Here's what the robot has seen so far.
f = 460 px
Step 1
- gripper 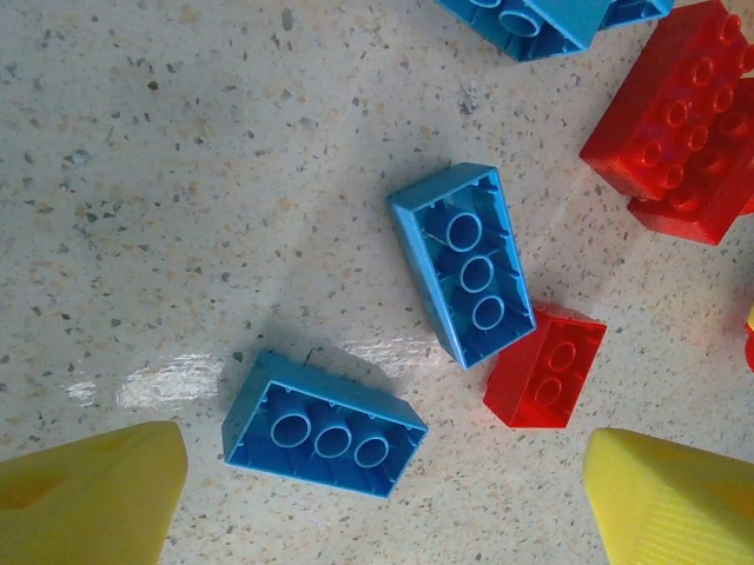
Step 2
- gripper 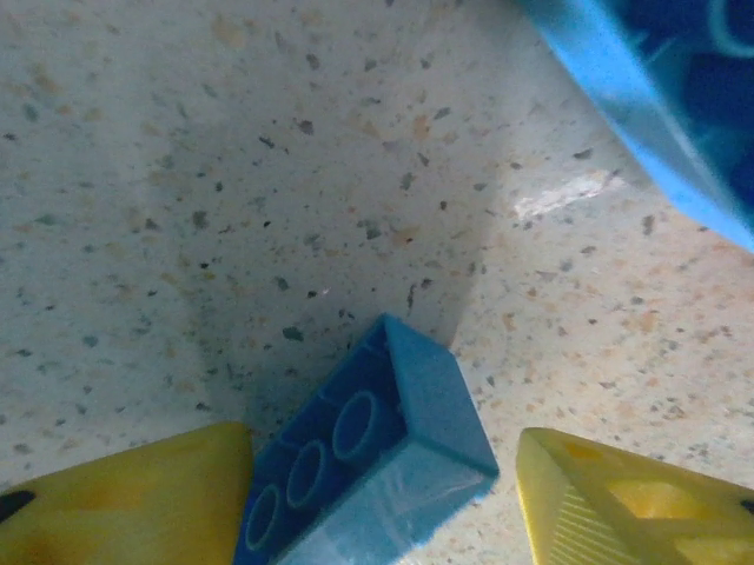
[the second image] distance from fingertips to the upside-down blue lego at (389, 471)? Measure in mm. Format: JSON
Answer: {"estimate_mm": 23}
